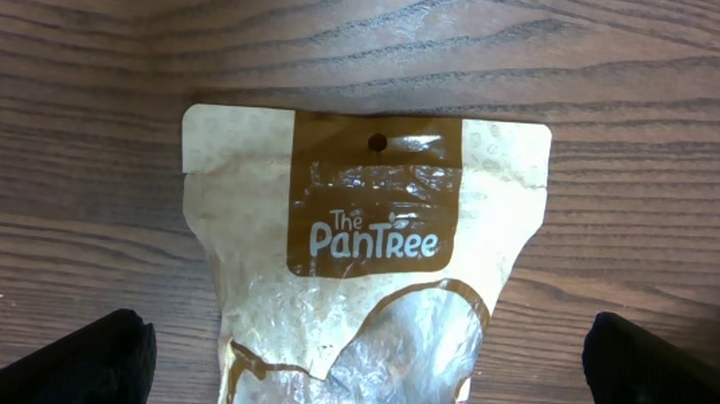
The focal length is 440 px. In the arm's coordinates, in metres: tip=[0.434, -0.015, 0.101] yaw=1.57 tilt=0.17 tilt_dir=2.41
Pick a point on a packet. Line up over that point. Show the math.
Packet: pixel (363, 216)
Where the gripper would land: (329, 202)
Gap right in the picture ≈ 0.013 m
Gap up in the picture ≈ -0.006 m
Picture right, in the arm's axes = (cos(yaw), sin(yaw)) = (cos(1.57), sin(1.57)) = (0.001, 1.000)
Picture up, in the arm's axes = (-sin(yaw), cos(yaw)) = (-1.000, 0.001)
Move = gap right × picture right + gap up × picture up = 0.013 × (0.001, 1.000) + (-0.006) × (-1.000, 0.001) = (0.006, 0.013) m
Target = tip + move = (0.434, -0.015) + (0.006, 0.013) = (0.440, -0.002) m
Distance to move = √(0.006² + 0.013²) = 0.014 m
Lined up to begin with (within 0.02 m)? 0.014 < 0.02, so yes
